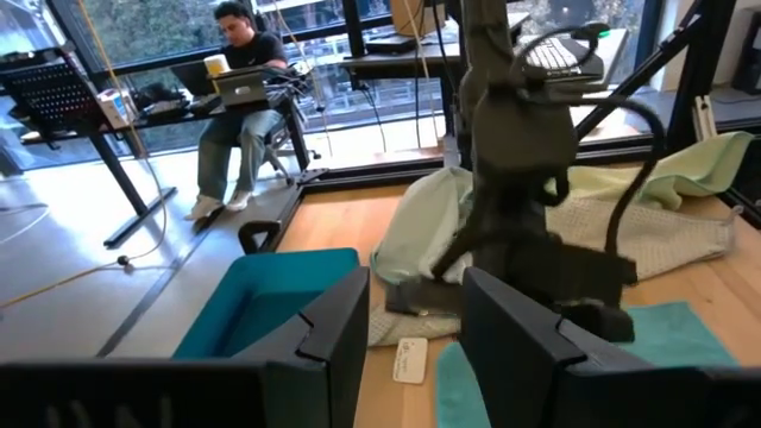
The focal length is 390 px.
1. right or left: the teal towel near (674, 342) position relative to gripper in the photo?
right
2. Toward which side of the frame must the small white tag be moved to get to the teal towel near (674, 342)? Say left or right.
right
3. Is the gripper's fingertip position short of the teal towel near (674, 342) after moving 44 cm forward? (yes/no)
no
